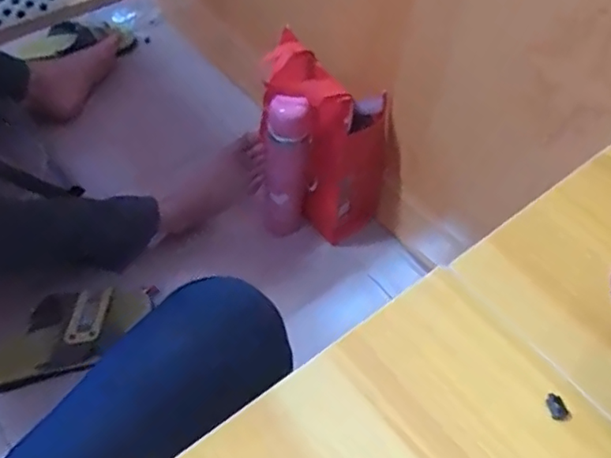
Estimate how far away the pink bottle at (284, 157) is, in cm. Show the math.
Endpoints: (291, 96), (280, 236)
Actual span ≈ 22.8 cm
Span in pixels = √((291 - 280)² + (236 - 96)²) = 140 px
Focal length ≈ 580 px
Depth = focal length × actual span / span in pixels = 580 × 22.8 / 140 = 94.5 cm
